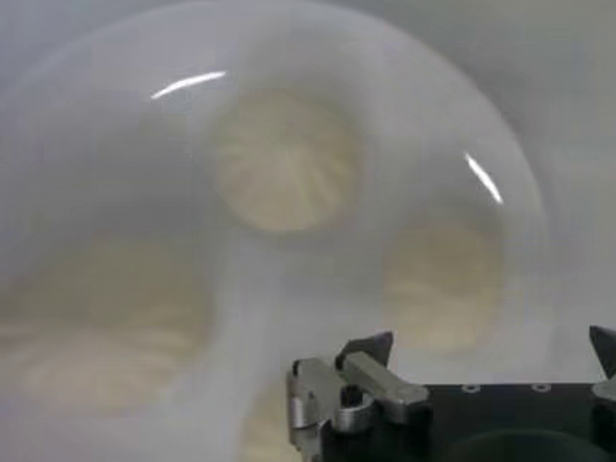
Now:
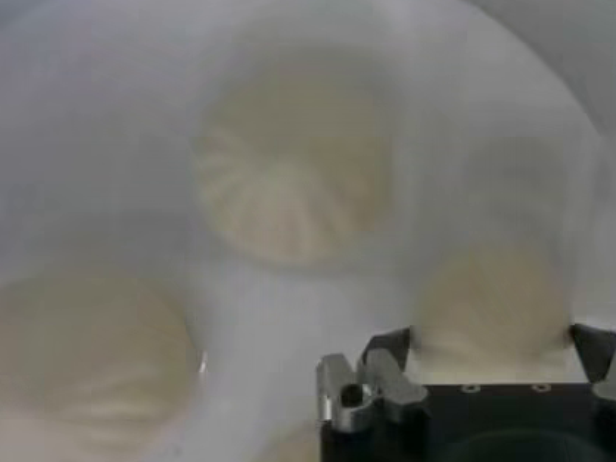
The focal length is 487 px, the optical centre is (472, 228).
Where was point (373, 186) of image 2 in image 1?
[349, 174]
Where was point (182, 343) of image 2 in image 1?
[197, 300]
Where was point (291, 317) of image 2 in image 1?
[285, 278]
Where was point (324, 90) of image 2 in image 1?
[311, 99]
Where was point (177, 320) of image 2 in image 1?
[193, 281]
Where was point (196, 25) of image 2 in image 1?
[214, 49]
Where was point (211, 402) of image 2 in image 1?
[221, 349]
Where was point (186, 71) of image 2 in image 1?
[204, 83]
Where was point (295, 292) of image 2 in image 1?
[289, 258]
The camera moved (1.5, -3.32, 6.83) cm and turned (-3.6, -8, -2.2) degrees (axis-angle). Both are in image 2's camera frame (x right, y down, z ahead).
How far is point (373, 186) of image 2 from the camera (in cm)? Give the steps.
Same point in image 1: (349, 174)
Lens distortion: small
With the camera's turn undone = (349, 174) rotated by (3.6, 8, 2.2) degrees = (421, 141)
Parallax in x = 421 - 373 = 48 px
Pixels from centre = 421 - 472 = -51 px
Depth = (focal length * move right - pixels from centre * move ahead) / parallax = (487 * 1.5 - (-51) * 6.83) / 48 = (730.5 - (-348.33)) / 48 = 1078.83 / 48 = 22.5 cm
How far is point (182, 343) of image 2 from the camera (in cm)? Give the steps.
Same point in image 1: (197, 300)
Lens distortion: small
With the camera's turn undone = (197, 300) rotated by (3.6, 8, 2.2) degrees = (280, 257)
Parallax in x = 280 - 182 = 98 px
Pixels from centre = 280 - 472 = -192 px
Depth = (focal length * move right - pixels from centre * move ahead) / parallax = (487 * 1.5 - (-192) * 6.83) / 98 = (730.5 - (-1311.36)) / 98 = 2041.86 / 98 = 20.8 cm
